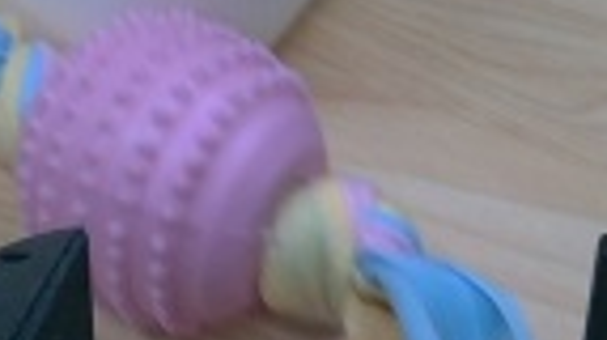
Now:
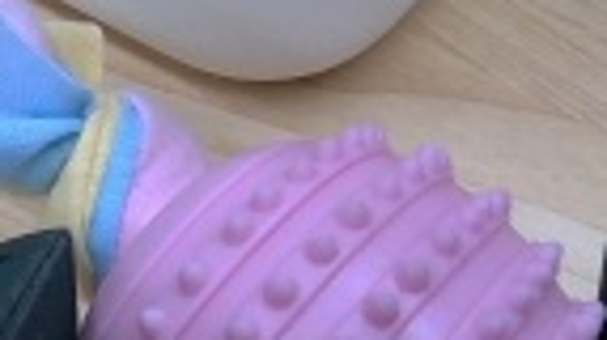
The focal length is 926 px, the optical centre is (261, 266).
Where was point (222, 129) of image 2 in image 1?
hidden
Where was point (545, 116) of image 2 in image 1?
[408, 107]
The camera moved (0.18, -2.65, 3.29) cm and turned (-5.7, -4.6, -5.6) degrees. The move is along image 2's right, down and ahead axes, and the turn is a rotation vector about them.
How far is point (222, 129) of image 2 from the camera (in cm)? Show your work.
Same point in image 1: hidden, so can't triangulate
Depth by eye ≈ 18.0 cm
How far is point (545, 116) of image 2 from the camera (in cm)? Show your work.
Same point in image 1: (408, 107)
Lens distortion: small
Corrected for the turn = (408, 107) rotated by (5.7, 4.6, 5.6) degrees = (510, 26)
Shift in y = 26 − 116 = -90 px
Pixels from centre = 26 − 266 = -240 px
Depth = (focal length × move down − pixels from centre × move ahead) ÷ shift = (926 × (-2.65) − (-240) × 3.29) ÷ (-90) = (-2453.9 − (-789.6)) ÷ (-90) = -1664.3 ÷ (-90) = 18.5 cm
